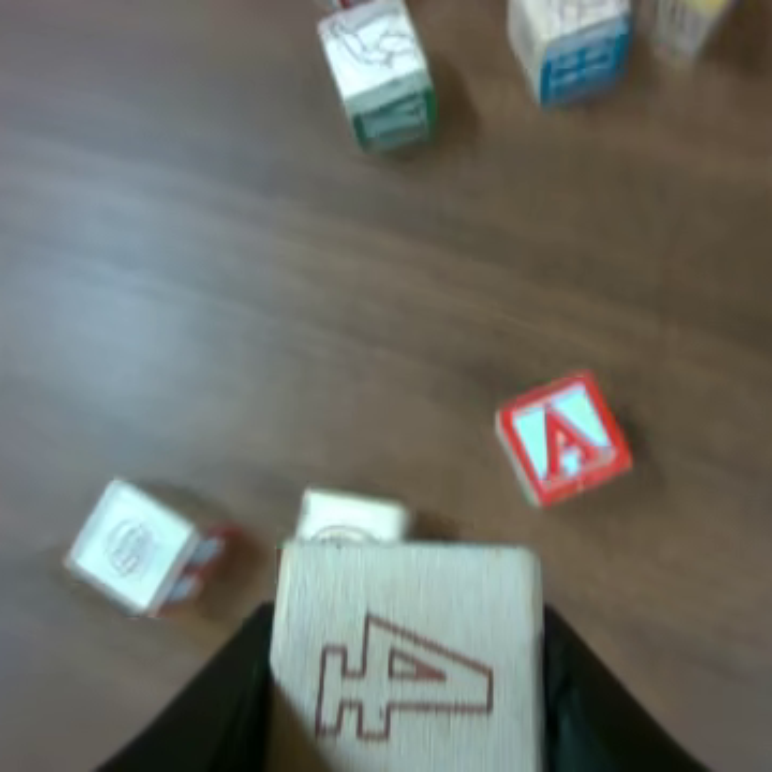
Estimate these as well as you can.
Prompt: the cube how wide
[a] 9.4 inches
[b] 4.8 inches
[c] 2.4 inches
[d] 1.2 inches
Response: [d] 1.2 inches

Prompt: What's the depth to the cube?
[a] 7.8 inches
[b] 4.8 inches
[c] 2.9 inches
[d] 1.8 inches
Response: [a] 7.8 inches

